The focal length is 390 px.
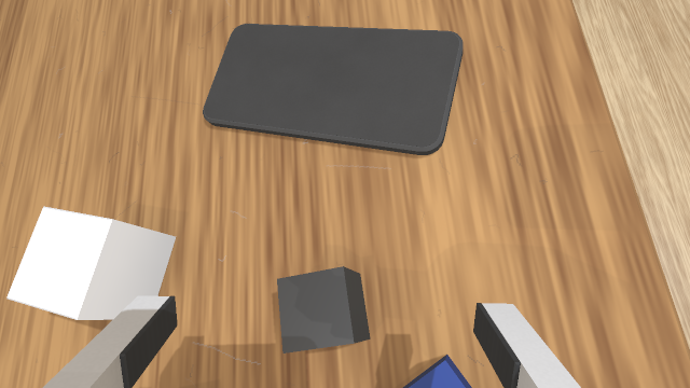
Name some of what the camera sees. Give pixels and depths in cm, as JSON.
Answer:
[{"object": "cube", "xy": [321, 309], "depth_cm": 16.2}, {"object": "block", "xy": [90, 265], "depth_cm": 18.1}, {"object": "phone", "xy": [339, 84], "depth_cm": 21.9}]

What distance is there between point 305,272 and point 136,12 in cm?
24.7

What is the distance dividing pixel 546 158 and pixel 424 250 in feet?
0.237

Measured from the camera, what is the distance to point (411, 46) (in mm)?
213

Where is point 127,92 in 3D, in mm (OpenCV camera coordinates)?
(-154, -72, 275)

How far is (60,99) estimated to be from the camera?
0.960 feet

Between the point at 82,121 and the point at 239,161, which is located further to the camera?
the point at 82,121

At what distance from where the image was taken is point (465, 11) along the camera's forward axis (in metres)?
0.220

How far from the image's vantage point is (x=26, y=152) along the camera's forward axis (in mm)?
286

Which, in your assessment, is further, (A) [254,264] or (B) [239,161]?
(B) [239,161]

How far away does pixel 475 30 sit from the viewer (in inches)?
8.45

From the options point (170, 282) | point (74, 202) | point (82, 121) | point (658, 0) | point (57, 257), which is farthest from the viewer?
point (658, 0)

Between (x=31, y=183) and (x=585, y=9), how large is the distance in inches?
45.58

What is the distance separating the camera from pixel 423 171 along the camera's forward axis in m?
0.200

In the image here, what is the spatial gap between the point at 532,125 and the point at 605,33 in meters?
0.975

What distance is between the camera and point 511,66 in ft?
0.666

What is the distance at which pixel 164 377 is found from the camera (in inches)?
8.08

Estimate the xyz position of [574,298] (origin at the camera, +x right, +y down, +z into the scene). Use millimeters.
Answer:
(97, 44, 165)
